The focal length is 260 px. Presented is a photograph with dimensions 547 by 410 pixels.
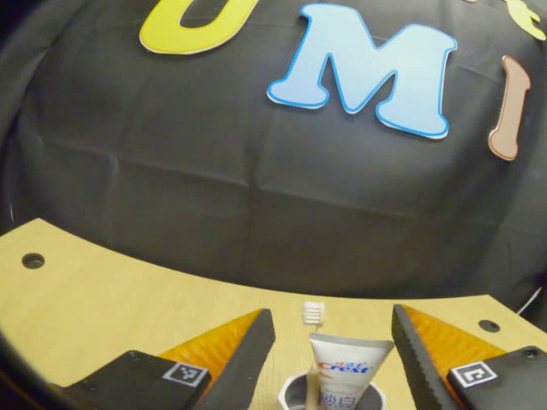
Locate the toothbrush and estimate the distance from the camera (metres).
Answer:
[313, 317], 0.176 metres

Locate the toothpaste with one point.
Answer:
[344,381]

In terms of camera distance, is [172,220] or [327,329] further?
[172,220]

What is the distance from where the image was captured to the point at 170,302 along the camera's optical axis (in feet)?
1.239

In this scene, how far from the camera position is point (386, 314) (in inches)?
16.28

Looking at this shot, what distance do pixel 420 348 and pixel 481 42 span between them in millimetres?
862

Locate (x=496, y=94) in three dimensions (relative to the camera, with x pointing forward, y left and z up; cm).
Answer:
(43.6, -58.9, 35.2)

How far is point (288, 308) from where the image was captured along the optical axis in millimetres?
424

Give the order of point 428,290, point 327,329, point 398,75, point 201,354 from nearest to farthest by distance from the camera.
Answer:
point 201,354
point 327,329
point 398,75
point 428,290

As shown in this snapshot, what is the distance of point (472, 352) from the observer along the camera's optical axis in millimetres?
60

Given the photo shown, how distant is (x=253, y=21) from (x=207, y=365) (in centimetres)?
68.7

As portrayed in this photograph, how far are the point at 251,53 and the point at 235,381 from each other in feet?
2.034

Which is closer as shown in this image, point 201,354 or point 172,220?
point 201,354

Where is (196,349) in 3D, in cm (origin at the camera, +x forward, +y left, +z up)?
(9.3, 3.8, -7.1)

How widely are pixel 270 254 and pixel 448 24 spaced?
0.854 m

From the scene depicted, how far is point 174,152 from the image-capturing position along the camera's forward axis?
530 millimetres

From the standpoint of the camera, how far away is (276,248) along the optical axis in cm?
55.9

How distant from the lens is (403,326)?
102 mm

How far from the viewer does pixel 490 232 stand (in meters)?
0.520
